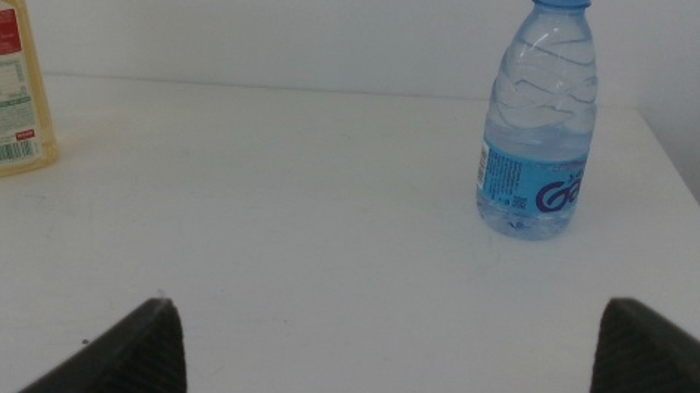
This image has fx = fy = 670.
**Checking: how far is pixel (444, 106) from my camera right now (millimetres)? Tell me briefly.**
Depth: 618 mm.

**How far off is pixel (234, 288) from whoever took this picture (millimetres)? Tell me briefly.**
Around 387 mm.

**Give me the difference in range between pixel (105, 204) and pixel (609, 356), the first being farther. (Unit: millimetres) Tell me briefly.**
343 mm farther.

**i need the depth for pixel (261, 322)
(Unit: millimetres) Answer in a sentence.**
It's about 364 mm away.

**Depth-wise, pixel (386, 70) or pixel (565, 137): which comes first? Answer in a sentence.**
Pixel (565, 137) sits closer.

